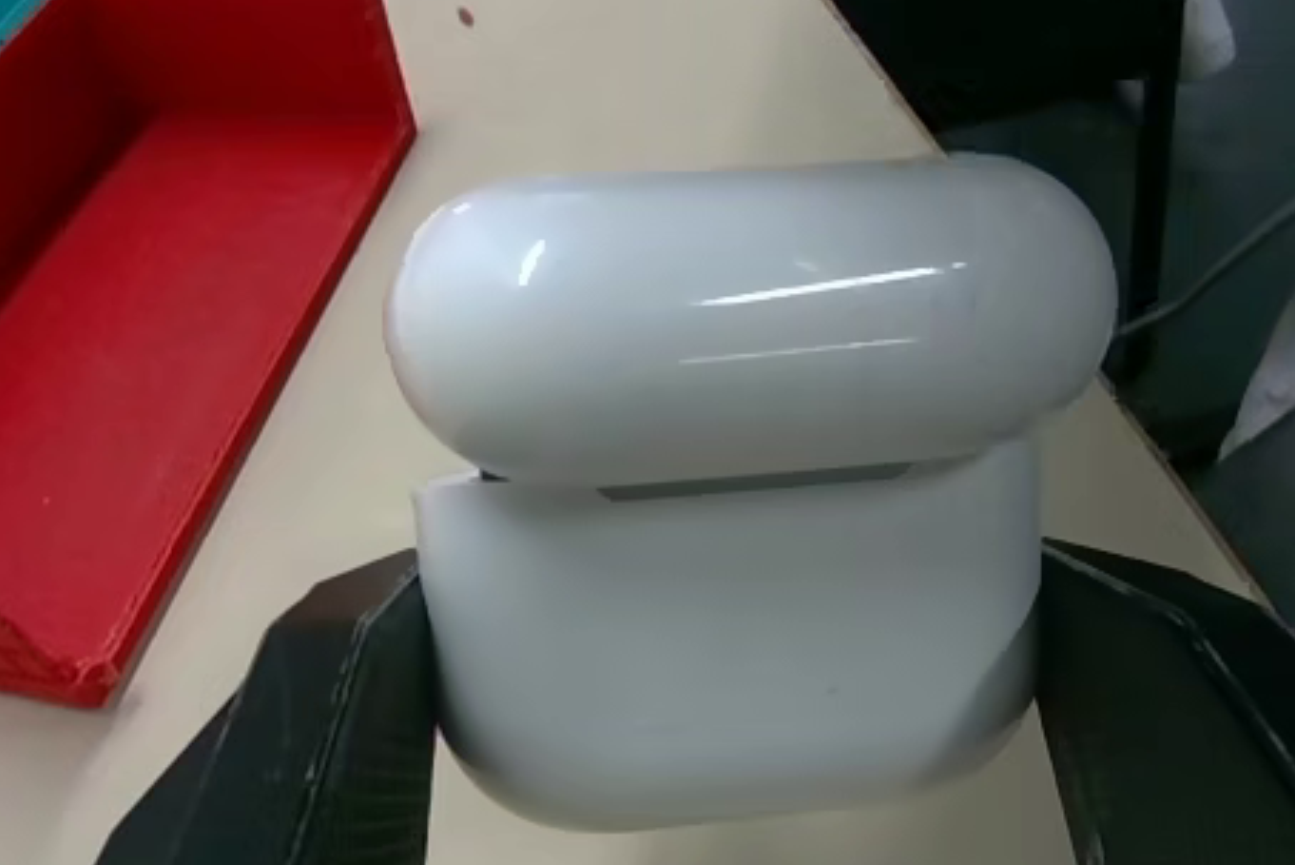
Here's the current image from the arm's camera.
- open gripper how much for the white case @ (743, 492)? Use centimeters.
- Maybe 4.8 cm.
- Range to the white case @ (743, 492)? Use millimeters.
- Depth: 85 mm.
